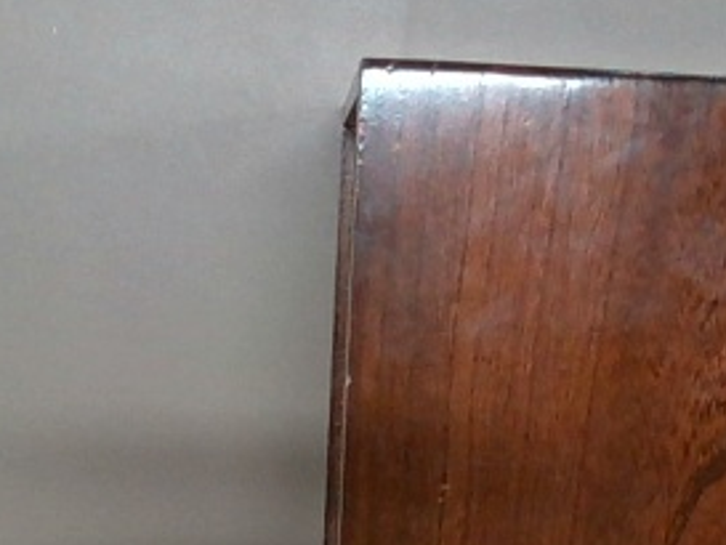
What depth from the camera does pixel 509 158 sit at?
1.201 feet

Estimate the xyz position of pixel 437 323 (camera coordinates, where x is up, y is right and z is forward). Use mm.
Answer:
(-18, 26, 368)

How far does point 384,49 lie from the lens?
568 mm

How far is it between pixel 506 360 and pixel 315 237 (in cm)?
22.1

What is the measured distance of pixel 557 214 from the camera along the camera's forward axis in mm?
369

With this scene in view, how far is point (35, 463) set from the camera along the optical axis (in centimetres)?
57.0

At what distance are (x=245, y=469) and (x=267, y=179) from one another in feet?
0.535

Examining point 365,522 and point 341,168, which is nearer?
point 365,522

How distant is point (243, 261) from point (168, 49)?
0.121 m

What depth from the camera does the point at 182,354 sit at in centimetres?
57.1

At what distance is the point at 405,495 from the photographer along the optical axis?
0.372m

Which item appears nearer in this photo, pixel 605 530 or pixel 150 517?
pixel 605 530

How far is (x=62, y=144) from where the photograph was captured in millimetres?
559

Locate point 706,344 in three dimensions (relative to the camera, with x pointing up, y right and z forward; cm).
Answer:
(-2.6, 12.3, 37.6)

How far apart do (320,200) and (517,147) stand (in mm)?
219

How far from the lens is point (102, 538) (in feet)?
1.887

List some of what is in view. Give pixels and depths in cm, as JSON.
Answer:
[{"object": "box", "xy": [684, 485], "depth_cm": 37.9}]
